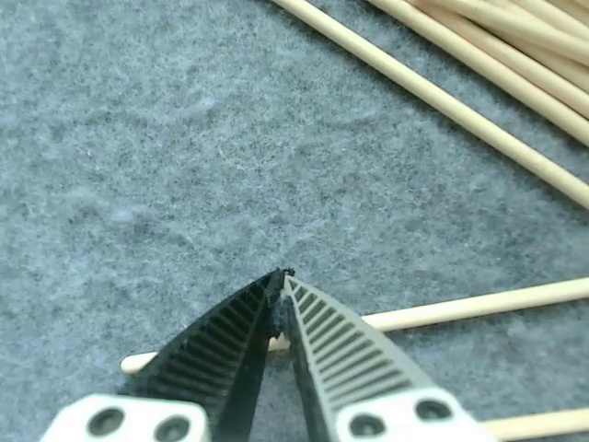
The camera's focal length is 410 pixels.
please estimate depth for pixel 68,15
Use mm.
150 millimetres.
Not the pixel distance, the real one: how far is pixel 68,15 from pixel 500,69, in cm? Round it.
15 centimetres.
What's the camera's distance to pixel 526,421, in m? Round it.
0.12 metres.
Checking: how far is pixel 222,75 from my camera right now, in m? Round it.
0.14 metres.
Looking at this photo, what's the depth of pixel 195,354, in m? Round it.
0.09 metres.
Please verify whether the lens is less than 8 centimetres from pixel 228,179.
No.
